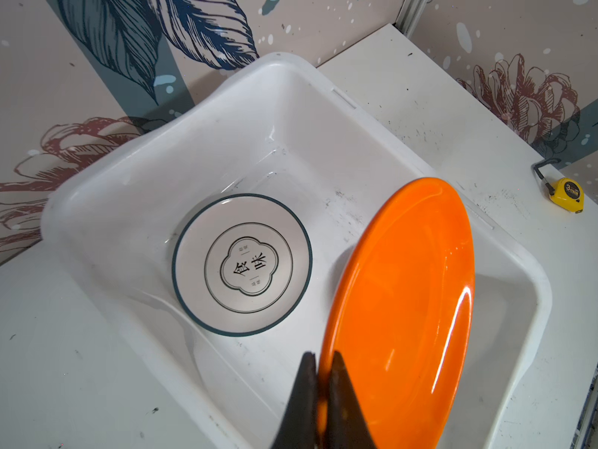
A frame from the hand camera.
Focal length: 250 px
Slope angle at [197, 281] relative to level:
18 degrees
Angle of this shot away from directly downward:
21 degrees
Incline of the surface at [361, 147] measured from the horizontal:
88 degrees
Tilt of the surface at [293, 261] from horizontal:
12 degrees
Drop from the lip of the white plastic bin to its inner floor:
0.144 m
